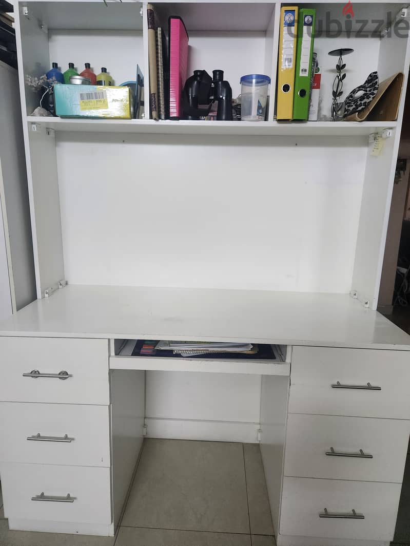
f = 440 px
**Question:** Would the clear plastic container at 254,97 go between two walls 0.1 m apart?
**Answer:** Yes

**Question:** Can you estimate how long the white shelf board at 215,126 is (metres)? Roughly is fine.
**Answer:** Approx. 1.1 m

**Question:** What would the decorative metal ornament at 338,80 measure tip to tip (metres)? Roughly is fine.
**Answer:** Approx. 0.2 m

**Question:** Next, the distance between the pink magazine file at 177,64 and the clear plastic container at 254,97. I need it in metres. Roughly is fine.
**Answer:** Approx. 0.2 m

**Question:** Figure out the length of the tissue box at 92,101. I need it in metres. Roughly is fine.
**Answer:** Approx. 0.2 m

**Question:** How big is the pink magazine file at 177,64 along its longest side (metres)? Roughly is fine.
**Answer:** Approx. 0.3 m

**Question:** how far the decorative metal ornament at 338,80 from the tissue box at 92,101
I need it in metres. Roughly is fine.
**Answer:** Approx. 0.8 m

